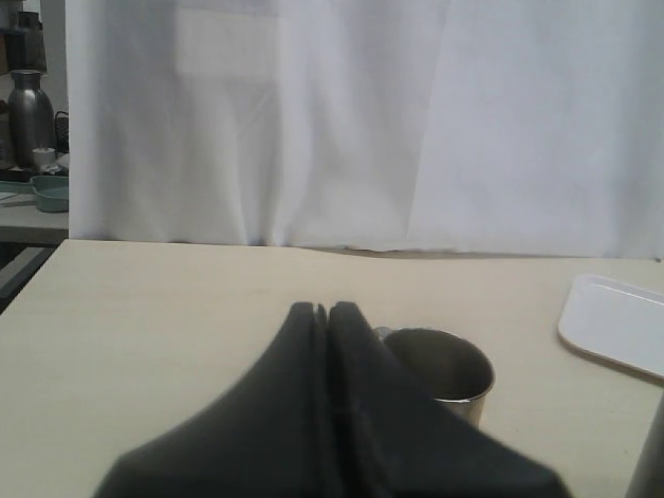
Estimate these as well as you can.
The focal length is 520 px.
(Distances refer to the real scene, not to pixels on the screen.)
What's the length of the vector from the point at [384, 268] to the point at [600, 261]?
32.7 cm.
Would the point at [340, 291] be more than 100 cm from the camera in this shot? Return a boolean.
False
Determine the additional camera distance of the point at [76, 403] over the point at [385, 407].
35.2 cm.
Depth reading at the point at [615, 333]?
58.1 cm.
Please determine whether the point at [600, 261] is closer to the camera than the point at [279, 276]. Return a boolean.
False
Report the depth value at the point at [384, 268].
69.0 cm.
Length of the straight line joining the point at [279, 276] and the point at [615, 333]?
38.6 cm.
